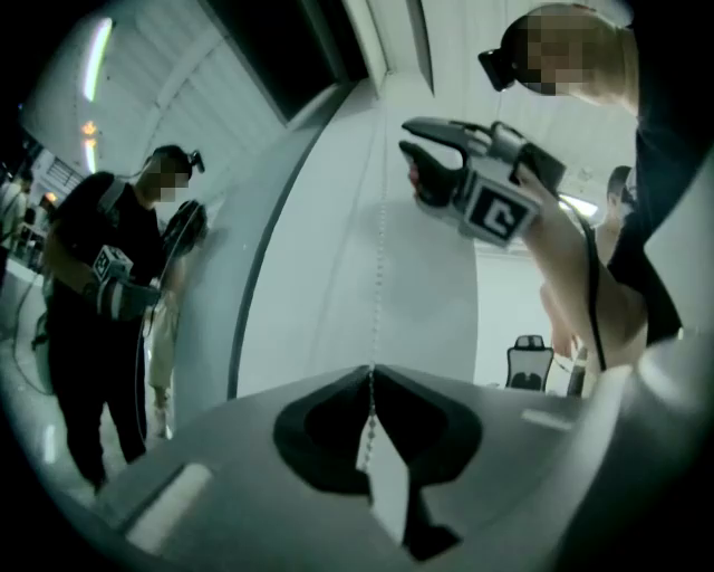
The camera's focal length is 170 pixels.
Camera-to-spot at <460, 239> range?
A) 31.9 cm B) 20.5 cm

B

Judging by depth only, is the spot at <368, 257> nearer to the viewer than the spot at <512, 333>?
A) Yes B) No

A

How much deeper does the spot at <223, 226> sit in the image than the spot at <380, 378>?
A) 18.5 cm B) 41.3 cm C) 12.4 cm D) 27.6 cm

D

Need to know the nearer one: the spot at <259, 318> or the spot at <346, 168>.
A) the spot at <259, 318> B) the spot at <346, 168>

A

